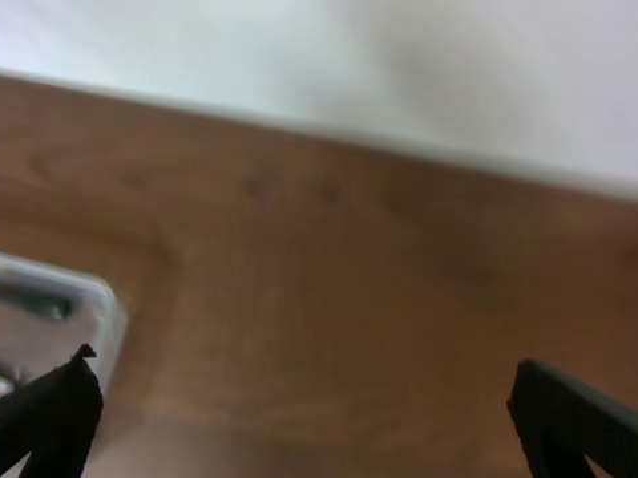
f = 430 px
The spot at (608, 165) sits 53.6cm from the camera.
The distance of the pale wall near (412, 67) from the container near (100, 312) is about 39.6cm.
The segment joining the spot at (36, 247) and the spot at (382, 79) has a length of 40.4cm.
